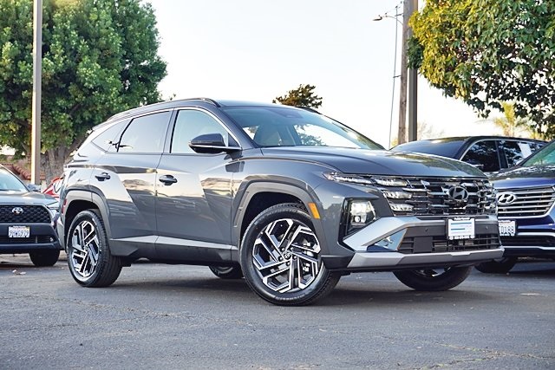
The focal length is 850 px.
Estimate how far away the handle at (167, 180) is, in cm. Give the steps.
Opposite edges: (159, 181), (176, 179)
Actual size ≈ 14.9 cm
Size in pixels = √((176 − 159)² + (181 − 179)²) = 17 px
Depth = focal length × actual size ÷ size in pixels = 850 × 14.9 ÷ 17 = 745.0 cm
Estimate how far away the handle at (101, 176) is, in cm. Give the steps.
Opposite edges: (96, 178), (109, 174)
Actual size ≈ 13.2 cm
Size in pixels = √((109 − 96)² + (178 − 174)²) = 14 px
Depth = focal length × actual size ÷ size in pixels = 850 × 13.2 ÷ 14 = 801.4 cm
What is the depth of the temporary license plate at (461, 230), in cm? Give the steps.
Opposite edges: (447, 228), (475, 228)
Actual size ≈ 19.2 cm
Size in pixels = 475 − 447 = 28 px
Depth = focal length × actual size ÷ size in pixels = 850 × 19.2 ÷ 28 = 582.9 cm
